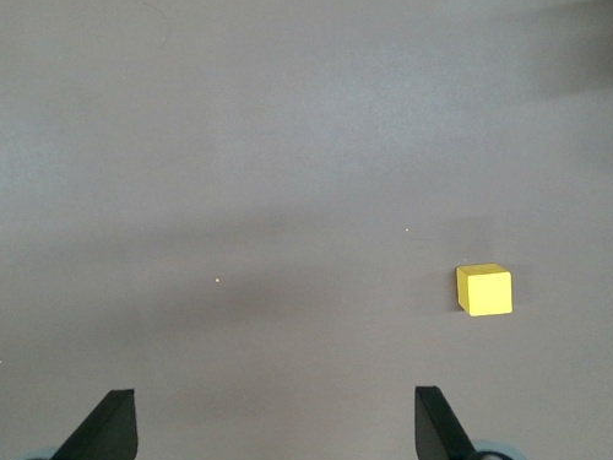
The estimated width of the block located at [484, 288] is 6.4 cm.
